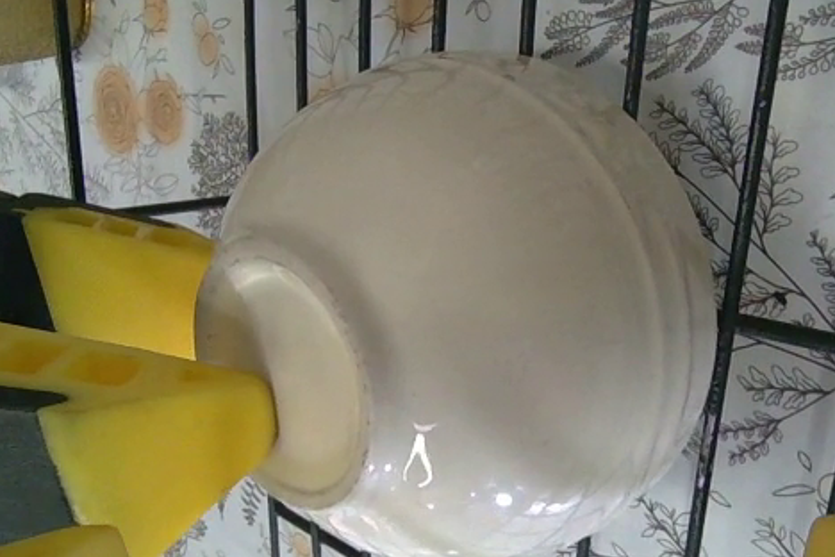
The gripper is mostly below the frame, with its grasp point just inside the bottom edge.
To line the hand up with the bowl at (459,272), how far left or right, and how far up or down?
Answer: 1 millimetre to the left and 28 millimetres up, then it's aligned.
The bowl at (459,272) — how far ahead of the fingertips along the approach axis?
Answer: 30 millimetres or so.
